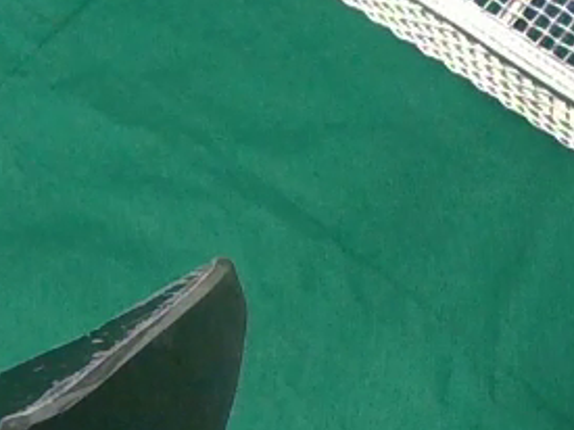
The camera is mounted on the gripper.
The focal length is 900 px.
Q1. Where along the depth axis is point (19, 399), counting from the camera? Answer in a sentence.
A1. Point (19, 399) sits about 0.098 m away.

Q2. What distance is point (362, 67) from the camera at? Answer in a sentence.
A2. The depth is 0.284 m.

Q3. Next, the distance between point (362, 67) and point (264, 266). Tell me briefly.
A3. Roughly 0.069 m in a straight line.

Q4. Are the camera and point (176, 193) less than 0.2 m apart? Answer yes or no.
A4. No.

